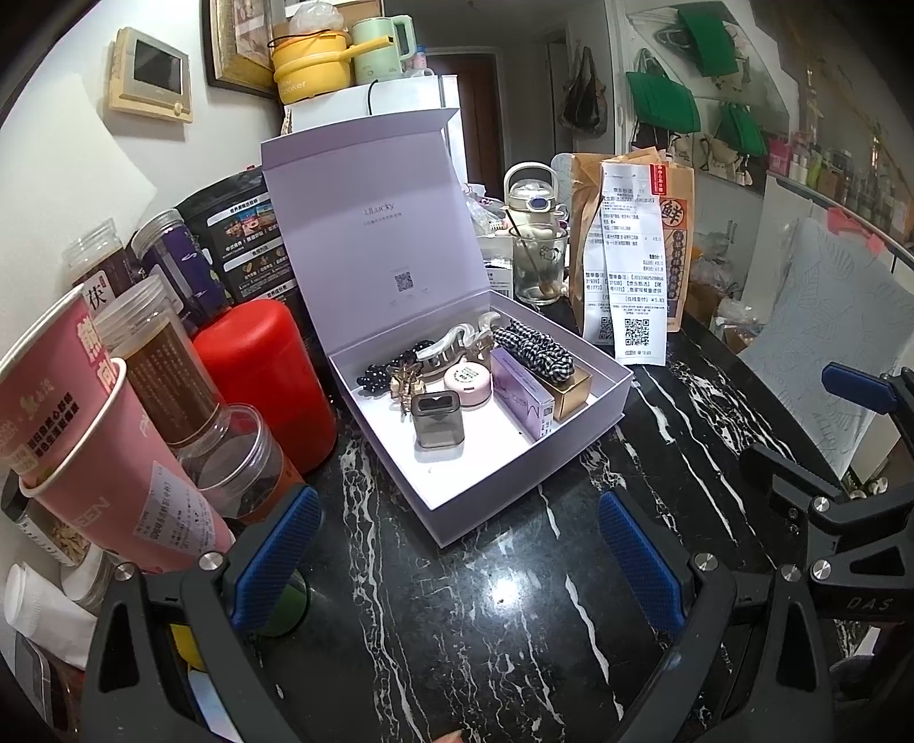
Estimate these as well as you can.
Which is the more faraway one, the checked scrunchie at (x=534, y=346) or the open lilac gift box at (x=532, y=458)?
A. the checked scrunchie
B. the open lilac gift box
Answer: A
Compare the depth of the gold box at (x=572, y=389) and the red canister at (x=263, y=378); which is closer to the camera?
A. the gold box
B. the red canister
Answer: B
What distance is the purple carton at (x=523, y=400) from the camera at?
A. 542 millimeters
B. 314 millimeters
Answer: B
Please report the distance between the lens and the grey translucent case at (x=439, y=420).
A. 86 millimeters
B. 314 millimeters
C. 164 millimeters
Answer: B
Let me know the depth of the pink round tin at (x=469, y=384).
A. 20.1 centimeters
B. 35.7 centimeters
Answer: B
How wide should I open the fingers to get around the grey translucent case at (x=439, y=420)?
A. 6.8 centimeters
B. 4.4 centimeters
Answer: B
